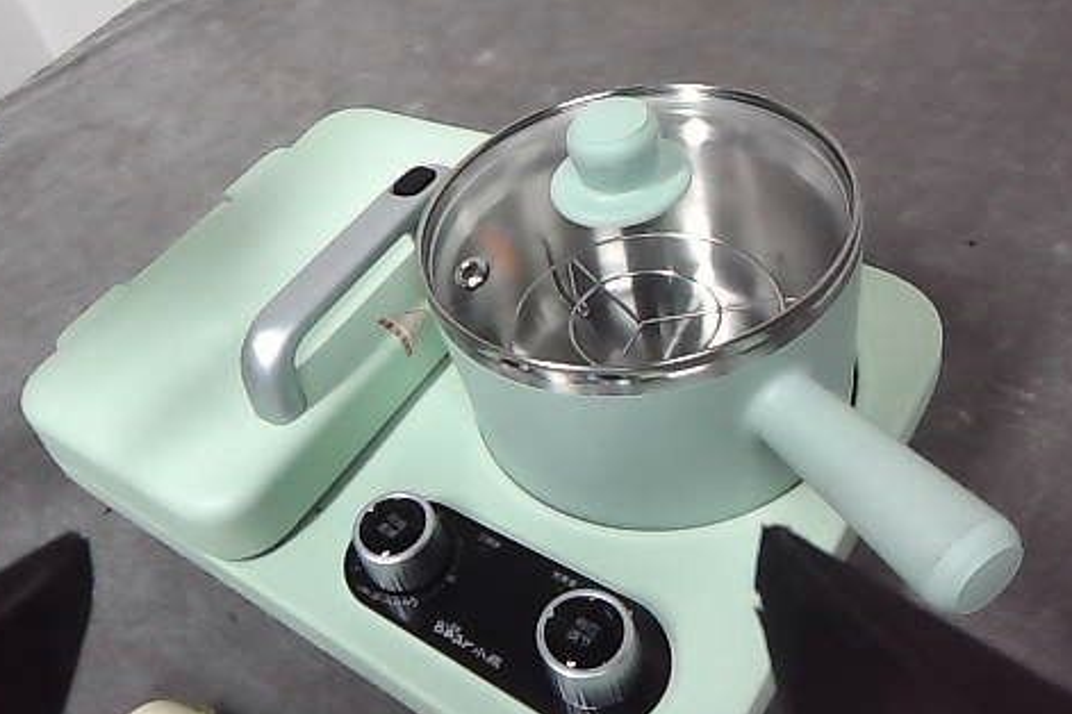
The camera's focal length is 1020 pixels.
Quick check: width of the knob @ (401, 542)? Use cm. 3.1 cm.
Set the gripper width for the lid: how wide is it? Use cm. 9.9 cm.
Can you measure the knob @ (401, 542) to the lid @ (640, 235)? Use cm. 14.3 cm.
